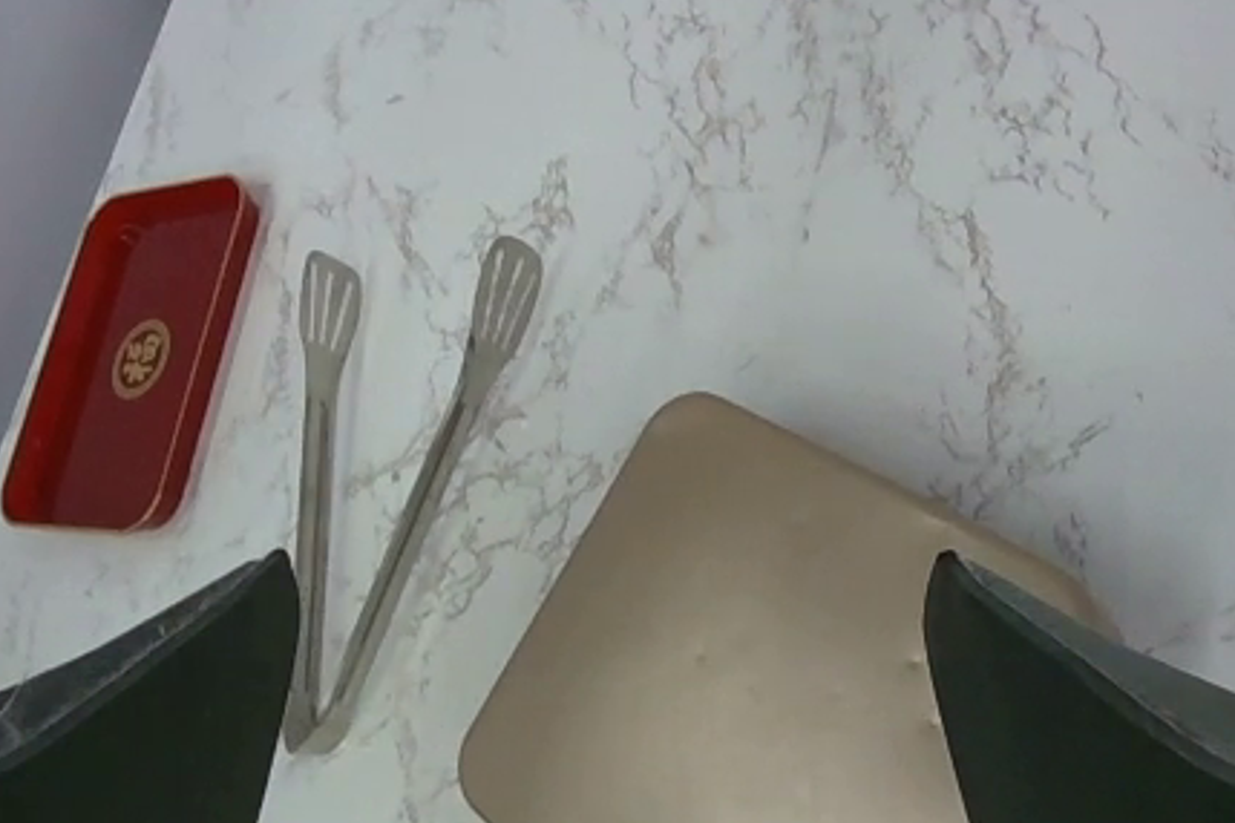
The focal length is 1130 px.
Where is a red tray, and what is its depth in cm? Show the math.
Location: (102, 456)
Opposite edges: (83, 527), (181, 184)
Apparent span = sqrt((181 - 83)^2 + (527 - 184)^2) = 357 px
Physical span: about 23.5 cm
Depth = focal length * physical span / apparent span = 1130 * 23.5 / 357 = 74.4 cm
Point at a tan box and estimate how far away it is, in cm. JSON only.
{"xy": [703, 743], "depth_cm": 38.3}
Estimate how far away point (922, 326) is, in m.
0.466
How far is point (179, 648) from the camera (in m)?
0.112
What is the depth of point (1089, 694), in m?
0.098
